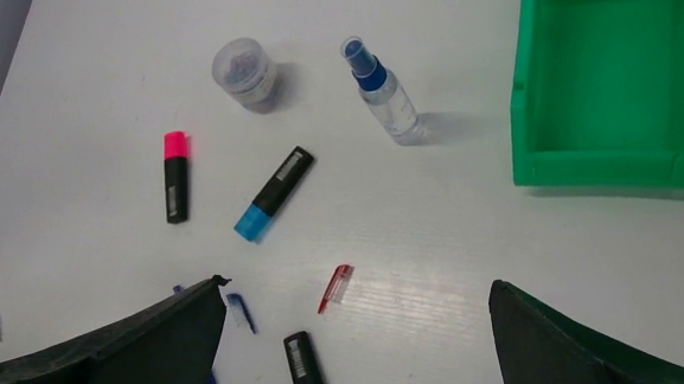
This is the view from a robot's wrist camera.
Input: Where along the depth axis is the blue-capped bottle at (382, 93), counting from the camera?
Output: 13.8 in
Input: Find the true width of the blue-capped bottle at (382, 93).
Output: 1.2 in
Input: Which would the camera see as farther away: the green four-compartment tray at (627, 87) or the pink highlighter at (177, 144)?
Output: The pink highlighter
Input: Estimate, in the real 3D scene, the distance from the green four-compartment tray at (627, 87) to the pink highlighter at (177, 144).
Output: 17.6 in
